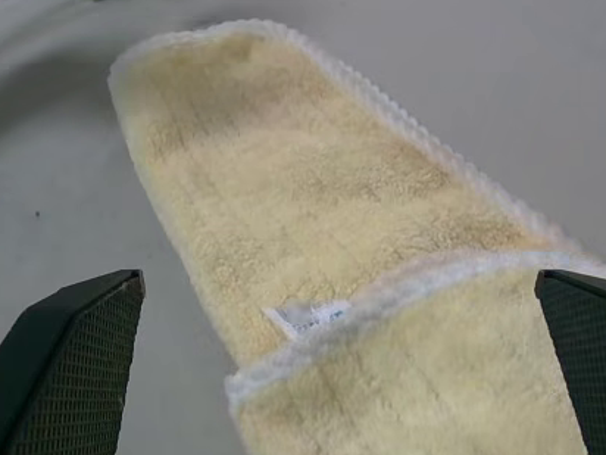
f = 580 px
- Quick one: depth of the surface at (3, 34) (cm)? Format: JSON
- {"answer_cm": 39.1}
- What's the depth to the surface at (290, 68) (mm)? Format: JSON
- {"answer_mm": 278}
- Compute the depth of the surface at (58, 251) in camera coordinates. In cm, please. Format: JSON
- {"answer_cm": 24.9}
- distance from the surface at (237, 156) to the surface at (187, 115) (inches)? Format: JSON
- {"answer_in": 1.8}
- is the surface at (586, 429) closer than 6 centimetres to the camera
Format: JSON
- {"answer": false}
